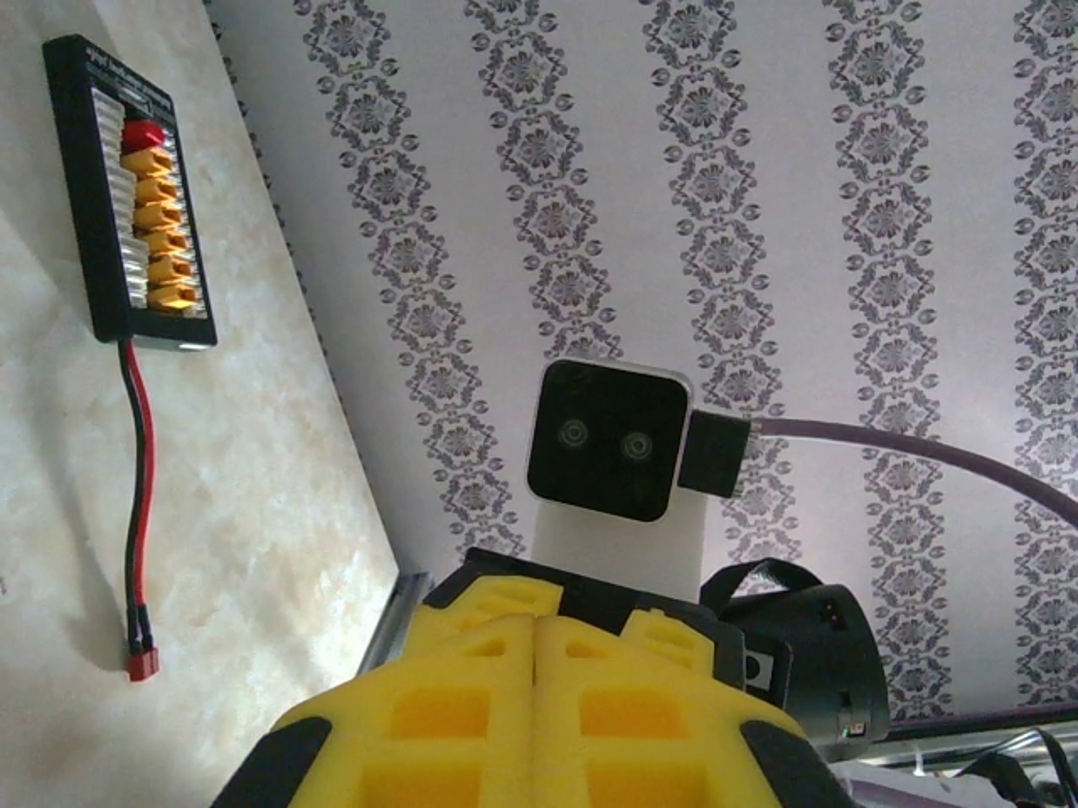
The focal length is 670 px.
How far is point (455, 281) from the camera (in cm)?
58.5
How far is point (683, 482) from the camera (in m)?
0.184
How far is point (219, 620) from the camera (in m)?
0.347
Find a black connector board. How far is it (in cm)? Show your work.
Position in the image: (125, 172)
Edge pixels: (102, 51), (157, 346)
Size in pixels = sqrt((157 - 102)^2 + (346 - 51)^2) = 300 px
Physical size: about 14.3 cm
Depth = focal length * physical size / size in pixels = 670 * 14.3 / 300 = 31.9 cm
